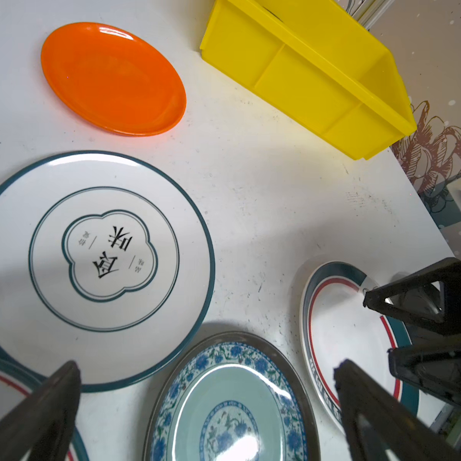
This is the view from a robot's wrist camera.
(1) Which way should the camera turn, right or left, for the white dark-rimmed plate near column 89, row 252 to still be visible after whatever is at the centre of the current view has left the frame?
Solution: left
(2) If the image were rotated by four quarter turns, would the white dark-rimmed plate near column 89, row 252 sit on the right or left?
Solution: left
